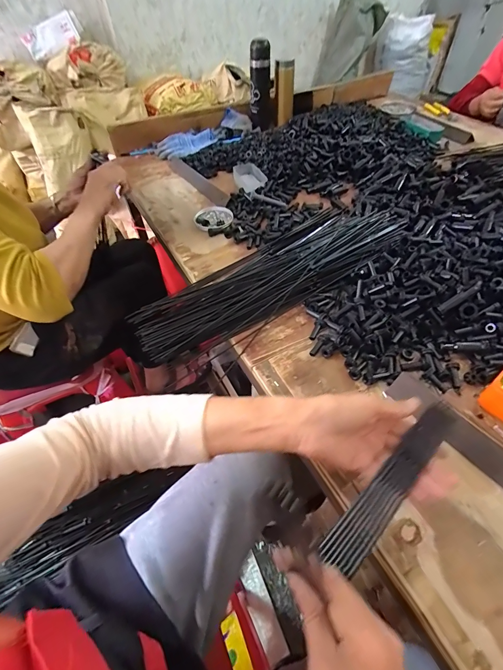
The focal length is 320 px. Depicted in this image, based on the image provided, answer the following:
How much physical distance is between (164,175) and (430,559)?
1.012 m

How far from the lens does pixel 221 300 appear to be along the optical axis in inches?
22.04

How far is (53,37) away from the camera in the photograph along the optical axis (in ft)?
5.787

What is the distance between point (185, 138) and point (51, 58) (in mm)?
1436

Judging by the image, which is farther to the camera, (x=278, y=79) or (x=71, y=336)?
(x=278, y=79)

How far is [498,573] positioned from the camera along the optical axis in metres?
0.326

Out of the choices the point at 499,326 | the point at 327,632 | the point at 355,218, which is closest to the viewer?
the point at 327,632

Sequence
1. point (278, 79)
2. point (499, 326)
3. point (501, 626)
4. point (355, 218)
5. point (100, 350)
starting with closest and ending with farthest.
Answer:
1. point (501, 626)
2. point (499, 326)
3. point (355, 218)
4. point (100, 350)
5. point (278, 79)

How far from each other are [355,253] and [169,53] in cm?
229.0

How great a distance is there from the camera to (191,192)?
0.864 meters

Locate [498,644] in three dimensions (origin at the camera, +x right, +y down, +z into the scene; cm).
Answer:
(22.7, 28.4, 29.4)

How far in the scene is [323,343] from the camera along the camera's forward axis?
513 mm

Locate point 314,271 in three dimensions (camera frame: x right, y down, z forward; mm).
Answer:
(113, -114, 572)

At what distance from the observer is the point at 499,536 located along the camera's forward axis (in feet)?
1.139

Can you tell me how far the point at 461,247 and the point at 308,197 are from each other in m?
0.380

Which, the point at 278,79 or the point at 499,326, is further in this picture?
the point at 278,79

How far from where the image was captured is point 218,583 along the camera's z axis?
443 mm

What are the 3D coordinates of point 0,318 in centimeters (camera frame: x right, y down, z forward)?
(-49.7, -3.3, 63.5)

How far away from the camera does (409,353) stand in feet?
1.621

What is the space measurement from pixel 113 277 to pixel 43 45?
1915 millimetres

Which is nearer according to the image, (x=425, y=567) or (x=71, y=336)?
(x=425, y=567)

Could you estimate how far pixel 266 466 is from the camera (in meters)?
0.509

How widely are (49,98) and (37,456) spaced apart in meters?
2.134
